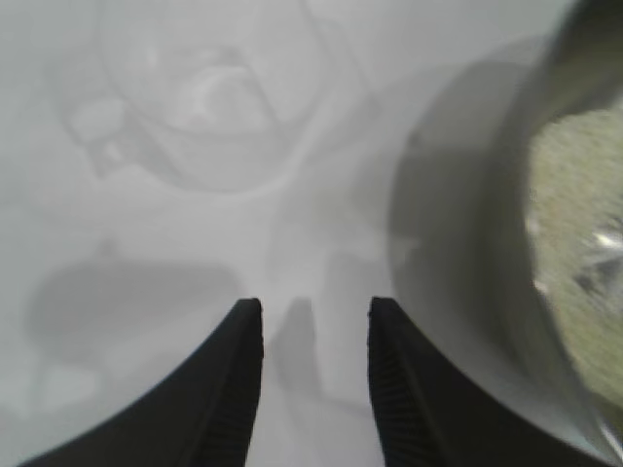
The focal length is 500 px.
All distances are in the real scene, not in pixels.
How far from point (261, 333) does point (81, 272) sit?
0.113m

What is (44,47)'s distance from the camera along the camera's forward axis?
217 mm

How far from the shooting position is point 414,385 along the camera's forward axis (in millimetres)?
83

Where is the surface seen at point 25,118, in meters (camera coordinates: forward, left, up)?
(0.208, 0.120, 0.042)

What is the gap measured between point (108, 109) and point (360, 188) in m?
0.114

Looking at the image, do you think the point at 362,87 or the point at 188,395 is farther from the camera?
the point at 362,87

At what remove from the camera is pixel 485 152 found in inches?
9.61

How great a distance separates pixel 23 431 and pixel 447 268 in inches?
7.00

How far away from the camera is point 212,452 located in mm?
68

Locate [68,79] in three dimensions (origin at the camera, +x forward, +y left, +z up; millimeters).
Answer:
(216, 106, 60)

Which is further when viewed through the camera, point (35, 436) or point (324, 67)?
point (324, 67)

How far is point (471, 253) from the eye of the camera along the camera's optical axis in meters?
0.230

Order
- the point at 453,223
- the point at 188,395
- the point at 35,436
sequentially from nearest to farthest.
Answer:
the point at 188,395
the point at 35,436
the point at 453,223

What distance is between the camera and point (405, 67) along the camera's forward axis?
0.811 ft

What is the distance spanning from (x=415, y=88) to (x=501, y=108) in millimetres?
46

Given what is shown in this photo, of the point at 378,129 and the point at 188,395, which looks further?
the point at 378,129

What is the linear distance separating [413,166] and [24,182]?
0.165 m

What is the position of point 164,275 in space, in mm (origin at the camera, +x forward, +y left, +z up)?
(203, 62, -22)

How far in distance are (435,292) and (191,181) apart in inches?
4.60

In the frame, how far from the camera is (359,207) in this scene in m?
0.226

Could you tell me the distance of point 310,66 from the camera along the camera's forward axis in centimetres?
23.8

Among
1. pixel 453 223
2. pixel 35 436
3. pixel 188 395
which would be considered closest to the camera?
pixel 188 395

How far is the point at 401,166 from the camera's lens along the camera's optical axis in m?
0.234
